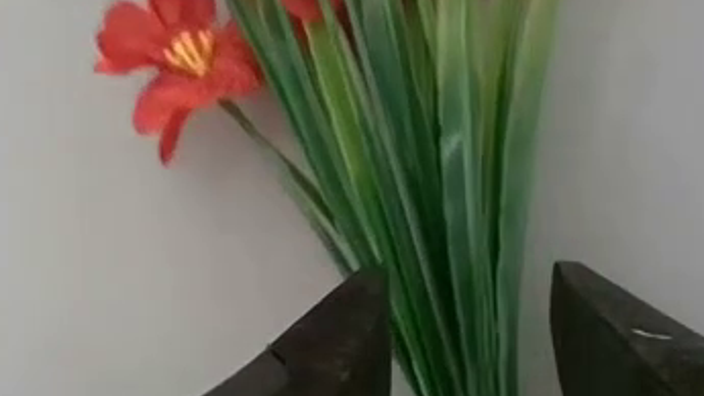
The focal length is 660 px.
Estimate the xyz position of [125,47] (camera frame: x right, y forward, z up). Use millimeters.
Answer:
(-49, 150, 33)

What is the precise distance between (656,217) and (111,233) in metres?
0.133

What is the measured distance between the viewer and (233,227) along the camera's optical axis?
166mm

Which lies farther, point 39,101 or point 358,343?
point 39,101

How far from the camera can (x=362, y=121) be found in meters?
0.134

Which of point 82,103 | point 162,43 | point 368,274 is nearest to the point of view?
point 368,274

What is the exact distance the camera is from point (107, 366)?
174mm

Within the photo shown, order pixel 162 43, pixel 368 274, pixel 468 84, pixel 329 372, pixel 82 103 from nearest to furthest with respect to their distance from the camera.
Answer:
1. pixel 329 372
2. pixel 368 274
3. pixel 468 84
4. pixel 162 43
5. pixel 82 103

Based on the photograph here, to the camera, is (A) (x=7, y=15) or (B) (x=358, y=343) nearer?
(B) (x=358, y=343)

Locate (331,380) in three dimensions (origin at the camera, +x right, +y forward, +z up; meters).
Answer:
(-0.002, 0.068, -0.018)

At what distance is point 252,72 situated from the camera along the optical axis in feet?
0.482

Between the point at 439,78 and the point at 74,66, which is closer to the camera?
the point at 439,78

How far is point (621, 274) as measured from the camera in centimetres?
13.2

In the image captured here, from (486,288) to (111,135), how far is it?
0.362ft

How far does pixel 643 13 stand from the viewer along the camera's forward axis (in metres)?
0.136

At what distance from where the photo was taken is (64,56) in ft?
0.627

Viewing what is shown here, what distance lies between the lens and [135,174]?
0.583 ft

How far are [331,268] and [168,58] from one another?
0.193 feet

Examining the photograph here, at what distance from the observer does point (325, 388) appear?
0.066 meters

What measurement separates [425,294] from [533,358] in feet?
0.089

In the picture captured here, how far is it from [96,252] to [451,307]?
0.099 m

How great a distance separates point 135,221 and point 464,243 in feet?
0.302

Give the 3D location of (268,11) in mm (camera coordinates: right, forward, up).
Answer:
(-17, 139, 39)
